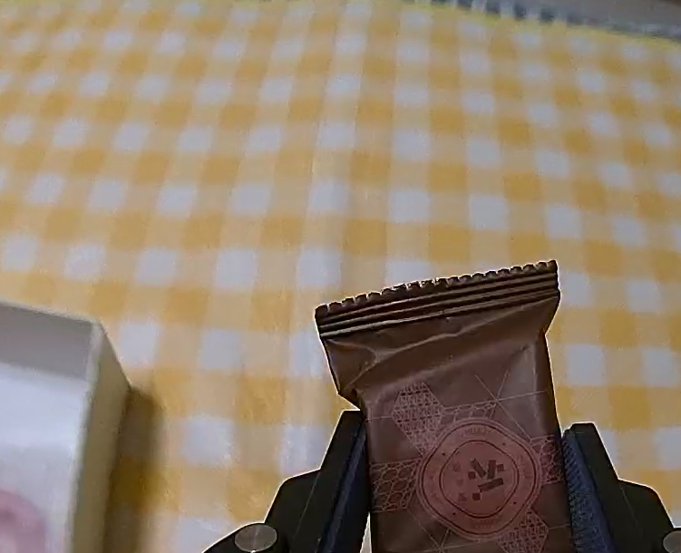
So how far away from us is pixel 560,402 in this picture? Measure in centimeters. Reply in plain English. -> Seen from the camera, pixel 560,402 lies at a depth of 18.5 centimeters.
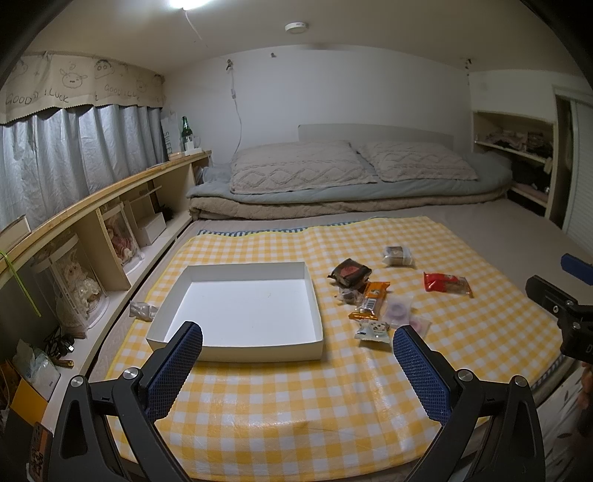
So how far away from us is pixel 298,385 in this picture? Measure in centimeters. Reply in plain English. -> Seen from the camera, pixel 298,385 lies at a depth of 31.7 centimeters.
